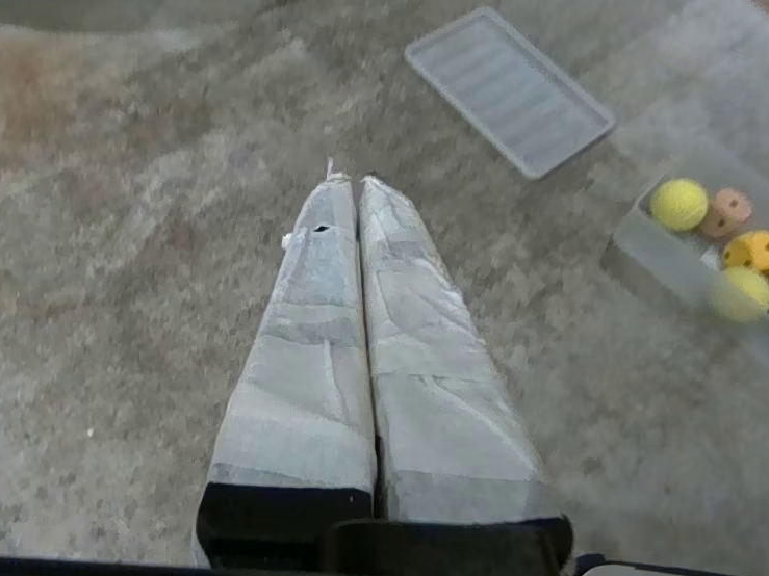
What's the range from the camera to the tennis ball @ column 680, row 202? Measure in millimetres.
It's about 820 millimetres away.
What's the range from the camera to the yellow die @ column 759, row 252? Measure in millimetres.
It's about 799 millimetres away.
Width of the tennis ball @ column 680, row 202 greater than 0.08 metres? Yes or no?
No
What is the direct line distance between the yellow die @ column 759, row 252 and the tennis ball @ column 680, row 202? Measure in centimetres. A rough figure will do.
About 11 centimetres.
